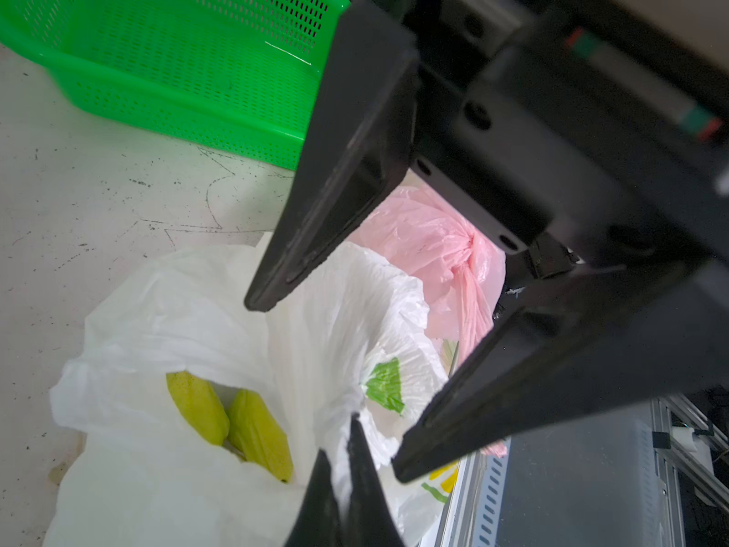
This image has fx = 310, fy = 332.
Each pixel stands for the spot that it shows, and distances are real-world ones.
[request] dist the point at (676, 471) to the point at (504, 235)? Reply in plain English.
[reply] Close to 0.912 m.
[request] What's the distance to the point at (568, 485) from the camera position? Reply in plain English.
[reply] Close to 0.513 m.
[request] How far does the point at (562, 523) lie from the point of view of this shot? Reply in plain English.
[reply] Depth: 0.483 m.
[request] What is the distance between the point at (656, 466) and the point at (120, 115), measured point to point? Reply in plain English.
[reply] My estimate is 1.034 m.
[request] Depth to the point at (120, 115), please. Reply in plain English.
[reply] Roughly 0.300 m from the viewpoint.
